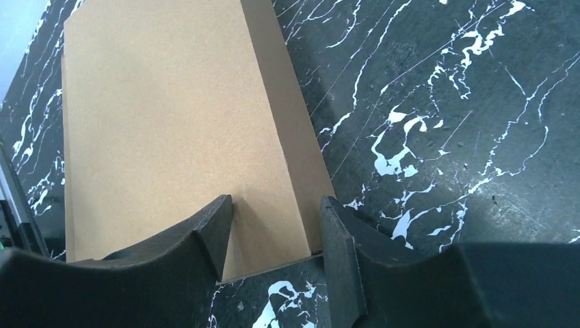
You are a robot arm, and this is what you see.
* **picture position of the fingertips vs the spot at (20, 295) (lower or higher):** higher
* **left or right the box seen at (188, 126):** left
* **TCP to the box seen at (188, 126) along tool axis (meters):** 0.05
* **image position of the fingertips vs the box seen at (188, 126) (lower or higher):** lower
